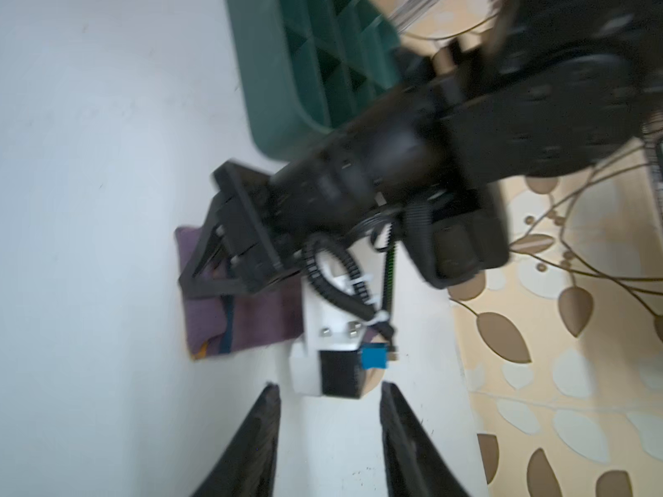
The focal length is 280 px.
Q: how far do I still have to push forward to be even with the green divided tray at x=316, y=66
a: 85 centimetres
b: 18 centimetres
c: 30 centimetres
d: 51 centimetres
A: c: 30 centimetres
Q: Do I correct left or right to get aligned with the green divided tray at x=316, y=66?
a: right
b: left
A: b: left
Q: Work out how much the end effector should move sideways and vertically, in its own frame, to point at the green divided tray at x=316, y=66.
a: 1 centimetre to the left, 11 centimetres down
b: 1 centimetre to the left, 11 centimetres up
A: b: 1 centimetre to the left, 11 centimetres up
